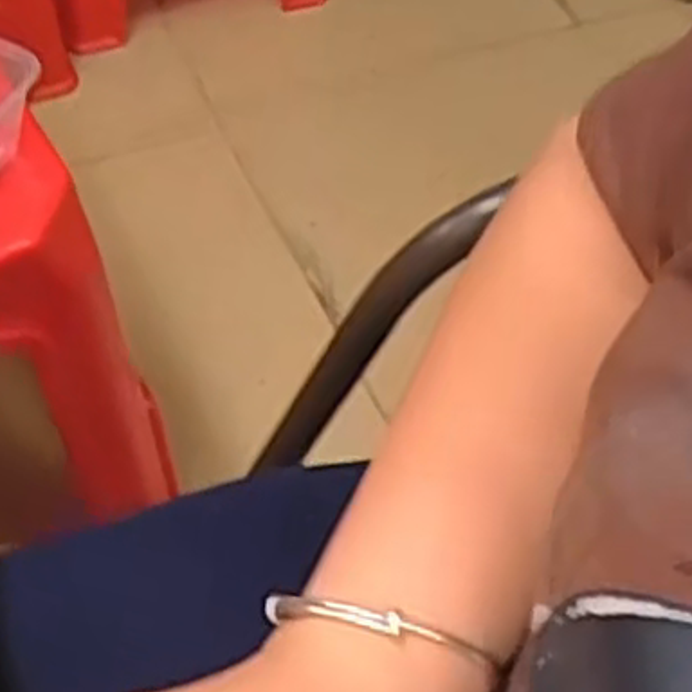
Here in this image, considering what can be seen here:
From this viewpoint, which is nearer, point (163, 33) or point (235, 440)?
point (235, 440)

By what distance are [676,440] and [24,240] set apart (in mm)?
463

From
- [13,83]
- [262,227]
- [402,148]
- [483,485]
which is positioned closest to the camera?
[483,485]

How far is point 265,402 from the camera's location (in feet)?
3.69

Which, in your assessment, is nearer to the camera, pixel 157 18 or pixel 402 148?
pixel 157 18

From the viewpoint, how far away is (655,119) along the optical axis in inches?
13.25

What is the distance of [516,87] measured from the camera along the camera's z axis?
1.52m

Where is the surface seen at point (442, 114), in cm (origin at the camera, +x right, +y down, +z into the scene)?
(12.7, -31.0, 153.1)

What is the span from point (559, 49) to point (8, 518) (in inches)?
35.76

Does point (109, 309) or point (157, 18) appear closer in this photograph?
point (109, 309)

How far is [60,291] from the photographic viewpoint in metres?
0.68

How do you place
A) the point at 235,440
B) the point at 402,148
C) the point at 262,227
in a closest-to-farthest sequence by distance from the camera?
the point at 235,440 < the point at 262,227 < the point at 402,148

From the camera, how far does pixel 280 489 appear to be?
52.9cm

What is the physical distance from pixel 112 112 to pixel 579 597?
117.2 cm

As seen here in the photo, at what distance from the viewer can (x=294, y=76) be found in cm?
145.1

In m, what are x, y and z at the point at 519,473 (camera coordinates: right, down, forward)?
(0.048, 0.035, 0.341)

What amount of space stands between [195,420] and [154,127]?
1.480 ft

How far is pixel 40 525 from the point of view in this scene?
41.17 inches

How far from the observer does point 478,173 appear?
5.461 ft

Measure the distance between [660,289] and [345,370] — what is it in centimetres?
28.8

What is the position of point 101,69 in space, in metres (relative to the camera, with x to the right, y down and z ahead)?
(-0.294, -0.334, 1.332)

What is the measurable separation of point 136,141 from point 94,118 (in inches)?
2.42

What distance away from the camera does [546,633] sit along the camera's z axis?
0.29 metres
